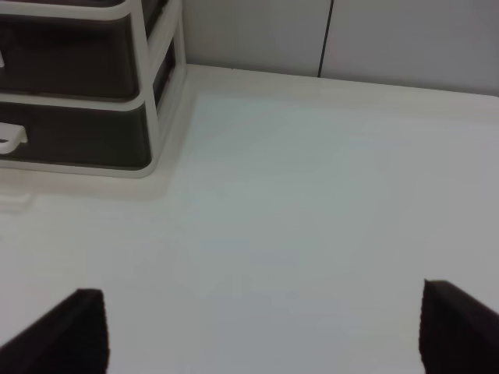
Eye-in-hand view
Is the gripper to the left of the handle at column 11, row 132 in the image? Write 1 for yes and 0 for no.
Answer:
0
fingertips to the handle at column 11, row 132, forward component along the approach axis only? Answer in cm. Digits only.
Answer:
33.6
